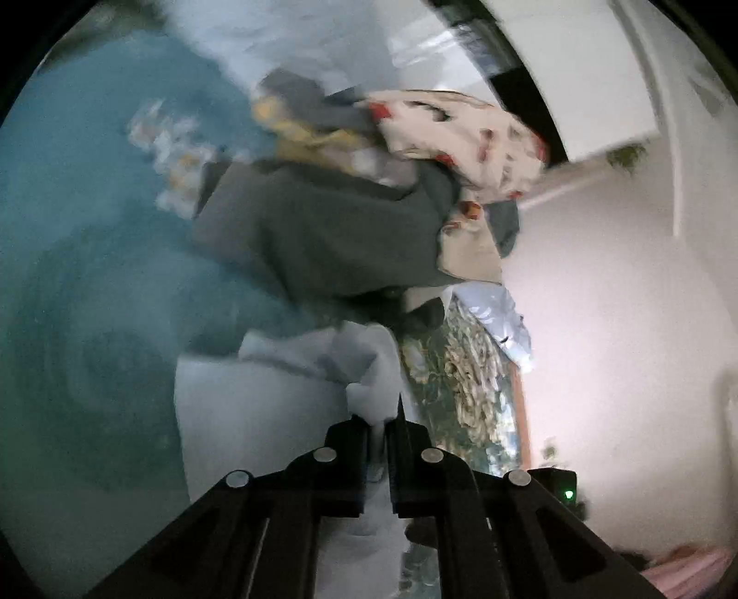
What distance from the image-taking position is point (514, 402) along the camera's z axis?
2.574 ft

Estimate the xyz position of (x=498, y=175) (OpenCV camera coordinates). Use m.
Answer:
(0.146, -0.169, 0.277)

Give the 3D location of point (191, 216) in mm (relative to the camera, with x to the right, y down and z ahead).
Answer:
(-160, -91, 200)

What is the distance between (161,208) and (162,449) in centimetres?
18.9

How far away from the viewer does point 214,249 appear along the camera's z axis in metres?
0.211

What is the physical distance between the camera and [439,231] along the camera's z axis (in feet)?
0.966

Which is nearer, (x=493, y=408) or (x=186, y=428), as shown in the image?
(x=186, y=428)

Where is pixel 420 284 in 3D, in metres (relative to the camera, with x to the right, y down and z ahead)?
(0.052, -0.040, 0.313)

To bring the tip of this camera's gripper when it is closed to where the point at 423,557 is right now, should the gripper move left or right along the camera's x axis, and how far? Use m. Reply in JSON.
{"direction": "right", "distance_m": 0.058}

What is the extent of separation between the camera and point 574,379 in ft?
5.182

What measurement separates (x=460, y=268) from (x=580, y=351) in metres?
1.907

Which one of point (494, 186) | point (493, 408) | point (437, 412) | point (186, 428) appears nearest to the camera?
point (186, 428)

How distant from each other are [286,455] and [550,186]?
9.804 ft

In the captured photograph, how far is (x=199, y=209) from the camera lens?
0.208 meters

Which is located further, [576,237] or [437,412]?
[576,237]

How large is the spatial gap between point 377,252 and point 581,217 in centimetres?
256.8

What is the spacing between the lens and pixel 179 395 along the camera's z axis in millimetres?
150

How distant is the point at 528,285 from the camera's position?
201.9cm

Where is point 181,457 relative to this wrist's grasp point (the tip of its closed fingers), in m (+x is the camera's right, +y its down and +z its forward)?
(-0.122, 0.053, 0.005)

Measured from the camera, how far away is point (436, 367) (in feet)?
1.441

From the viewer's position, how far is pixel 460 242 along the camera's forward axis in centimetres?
30.5

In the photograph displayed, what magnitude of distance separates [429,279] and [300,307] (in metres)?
0.144

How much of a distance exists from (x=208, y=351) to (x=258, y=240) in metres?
0.106

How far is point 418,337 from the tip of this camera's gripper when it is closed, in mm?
304

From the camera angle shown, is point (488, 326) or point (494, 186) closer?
point (494, 186)

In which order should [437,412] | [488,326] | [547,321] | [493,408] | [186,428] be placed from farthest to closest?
[547,321] → [488,326] → [493,408] → [437,412] → [186,428]

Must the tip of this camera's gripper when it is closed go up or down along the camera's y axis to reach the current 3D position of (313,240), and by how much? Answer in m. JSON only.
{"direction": "up", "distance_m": 0.106}
